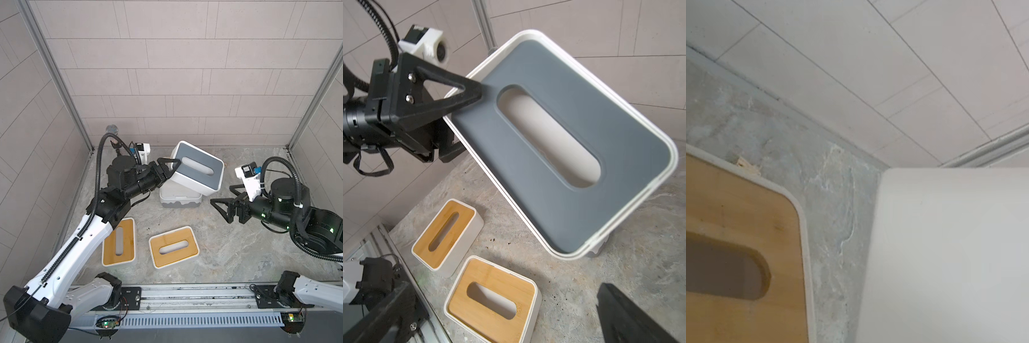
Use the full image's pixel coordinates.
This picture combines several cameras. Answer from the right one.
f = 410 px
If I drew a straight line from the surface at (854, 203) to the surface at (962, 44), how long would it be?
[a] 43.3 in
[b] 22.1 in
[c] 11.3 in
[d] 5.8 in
c
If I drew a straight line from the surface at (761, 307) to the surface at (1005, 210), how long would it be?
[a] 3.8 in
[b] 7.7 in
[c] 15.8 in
b
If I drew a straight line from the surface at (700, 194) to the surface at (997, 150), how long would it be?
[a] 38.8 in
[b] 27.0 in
b
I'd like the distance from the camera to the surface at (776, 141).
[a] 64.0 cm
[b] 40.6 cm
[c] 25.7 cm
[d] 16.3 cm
a
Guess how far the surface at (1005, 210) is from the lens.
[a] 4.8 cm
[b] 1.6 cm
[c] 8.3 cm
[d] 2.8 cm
c
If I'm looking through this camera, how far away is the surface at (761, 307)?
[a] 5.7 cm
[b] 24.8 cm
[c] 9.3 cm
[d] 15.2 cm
b
